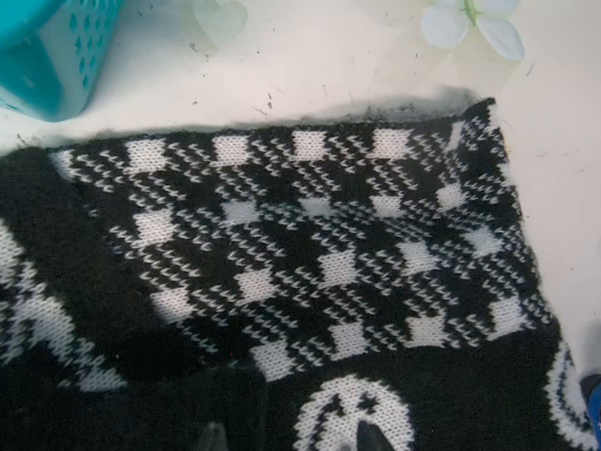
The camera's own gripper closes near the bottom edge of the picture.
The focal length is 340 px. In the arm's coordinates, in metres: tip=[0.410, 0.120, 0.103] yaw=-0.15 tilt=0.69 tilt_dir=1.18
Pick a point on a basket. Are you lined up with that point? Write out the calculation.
Basket: pixel (6, 41)
Where the gripper would land if it went straight down: (248, 382)
Offset right in the image ≈ -0.074 m
Offset up in the image ≈ 0.093 m
Image right, in the arm's axes = (cos(yaw), sin(yaw)) = (cos(-0.15), sin(-0.15)) = (0.989, -0.149)
Image up, in the arm's axes = (-sin(yaw), cos(yaw)) = (0.149, 0.989)
Move = offset right · image right + offset up · image up = -0.074 · (0.989, -0.149) + 0.093 · (0.149, 0.989) = (-0.059, 0.103) m
New position = tip + move = (0.410, 0.120) + (-0.059, 0.103) = (0.351, 0.223) m
Distance to move = √((-0.059)² + 0.103²) = 0.119 m
Lined up (within 0.02 m)? 0.119 ≥ 0.02, so no
